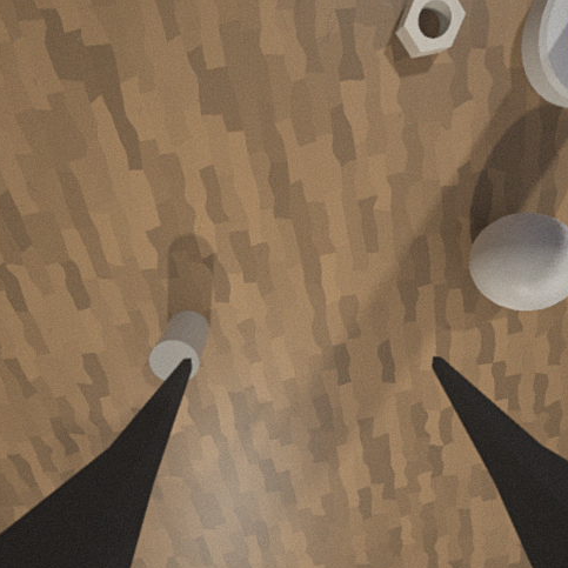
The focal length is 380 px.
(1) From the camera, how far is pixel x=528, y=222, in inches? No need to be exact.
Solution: 9 in
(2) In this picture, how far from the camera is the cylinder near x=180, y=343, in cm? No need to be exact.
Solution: 26 cm
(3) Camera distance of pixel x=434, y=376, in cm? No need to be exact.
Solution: 33 cm
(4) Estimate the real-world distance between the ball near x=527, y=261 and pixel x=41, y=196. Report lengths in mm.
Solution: 326 mm
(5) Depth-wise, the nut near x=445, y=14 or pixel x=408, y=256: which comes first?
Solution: the nut near x=445, y=14
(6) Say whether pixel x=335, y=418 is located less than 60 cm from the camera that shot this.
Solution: yes
